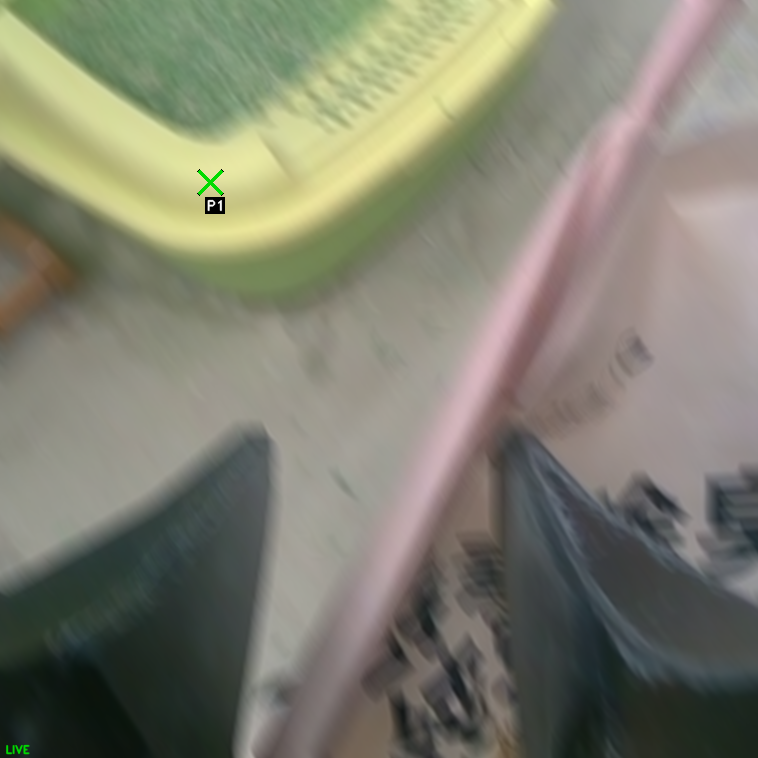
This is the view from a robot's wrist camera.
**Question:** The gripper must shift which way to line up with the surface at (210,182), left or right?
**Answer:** Left.

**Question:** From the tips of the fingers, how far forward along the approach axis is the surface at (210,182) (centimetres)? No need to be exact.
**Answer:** About 20 centimeters.

